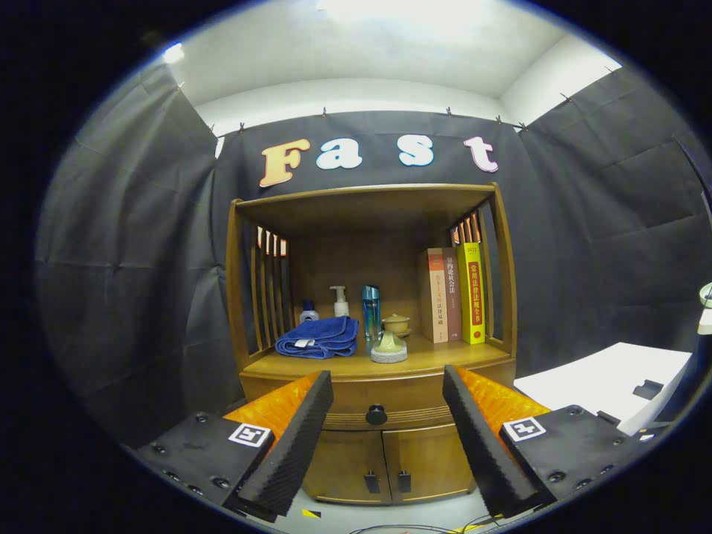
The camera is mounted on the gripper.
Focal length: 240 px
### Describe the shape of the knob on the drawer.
The knob is round.

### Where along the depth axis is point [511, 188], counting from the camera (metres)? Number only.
1.104

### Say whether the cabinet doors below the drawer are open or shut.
They are shut.

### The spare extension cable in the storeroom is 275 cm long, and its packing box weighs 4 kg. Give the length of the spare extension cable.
275 cm

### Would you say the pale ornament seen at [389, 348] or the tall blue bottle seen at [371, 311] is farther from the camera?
tall blue bottle

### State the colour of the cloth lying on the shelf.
The cloth is blue.

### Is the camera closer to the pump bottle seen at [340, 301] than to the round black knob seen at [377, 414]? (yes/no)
No

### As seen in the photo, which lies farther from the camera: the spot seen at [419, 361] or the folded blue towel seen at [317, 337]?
folded blue towel

